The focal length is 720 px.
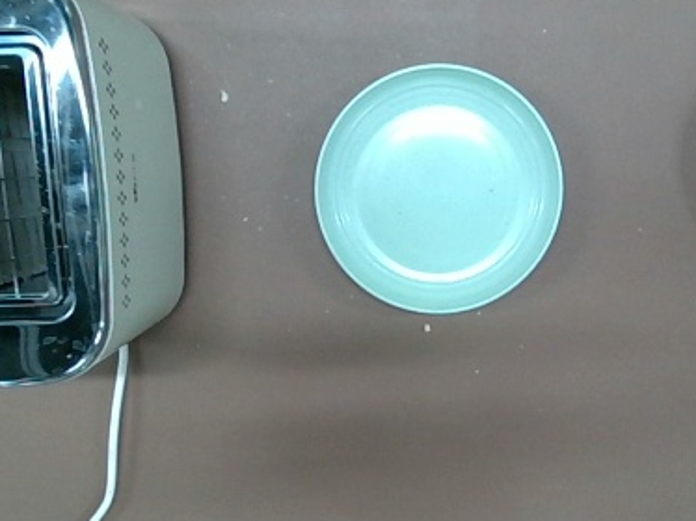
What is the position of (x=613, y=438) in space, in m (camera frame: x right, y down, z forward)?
(0.235, 0.158, 0.616)

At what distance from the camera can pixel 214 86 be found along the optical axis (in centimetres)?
59.6

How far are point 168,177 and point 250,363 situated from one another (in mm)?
173

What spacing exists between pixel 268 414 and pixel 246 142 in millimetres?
232

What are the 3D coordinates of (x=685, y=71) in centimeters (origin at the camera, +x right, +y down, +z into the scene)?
(27.7, -15.5, 57.0)

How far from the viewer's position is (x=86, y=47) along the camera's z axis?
16.90 inches

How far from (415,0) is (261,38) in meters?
0.127

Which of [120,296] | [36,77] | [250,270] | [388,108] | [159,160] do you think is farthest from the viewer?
[250,270]

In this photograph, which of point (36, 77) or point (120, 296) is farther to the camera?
point (120, 296)

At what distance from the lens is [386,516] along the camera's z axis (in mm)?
639

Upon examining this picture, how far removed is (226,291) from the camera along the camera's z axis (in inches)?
24.37

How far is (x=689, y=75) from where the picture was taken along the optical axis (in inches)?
22.44

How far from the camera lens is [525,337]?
60.8 cm

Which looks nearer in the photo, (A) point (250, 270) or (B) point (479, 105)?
(B) point (479, 105)

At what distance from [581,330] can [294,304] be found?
9.70 inches

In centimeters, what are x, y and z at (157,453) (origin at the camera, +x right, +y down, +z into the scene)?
(-16.6, 16.9, 64.4)

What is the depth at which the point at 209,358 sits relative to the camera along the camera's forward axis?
24.74 inches

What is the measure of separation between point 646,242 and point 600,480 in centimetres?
21.7

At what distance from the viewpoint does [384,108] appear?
57.5 centimetres

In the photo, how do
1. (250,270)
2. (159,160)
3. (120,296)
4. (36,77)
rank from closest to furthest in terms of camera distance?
(36,77), (120,296), (159,160), (250,270)

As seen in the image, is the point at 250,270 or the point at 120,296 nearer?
the point at 120,296

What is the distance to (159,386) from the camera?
0.635 m

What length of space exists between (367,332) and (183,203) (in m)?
0.186
